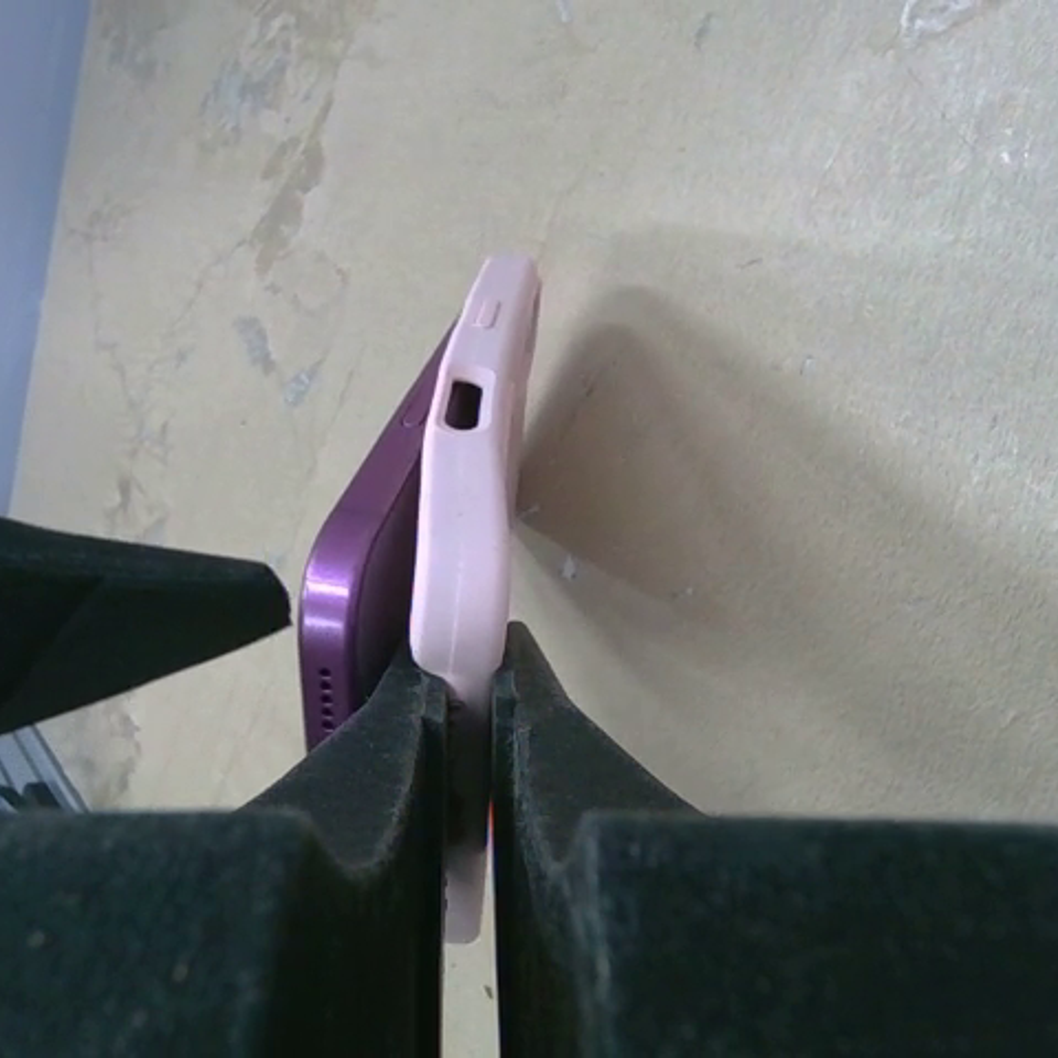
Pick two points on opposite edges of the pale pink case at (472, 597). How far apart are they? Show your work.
True span ~ 1.2 cm
Edges: (413, 592), (508, 601)
Span in the image = sqrt((508 - 413)**2 + (601 - 592)**2) = 95 px
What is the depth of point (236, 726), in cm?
38.3
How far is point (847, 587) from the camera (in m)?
0.195
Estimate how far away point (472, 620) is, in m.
0.115
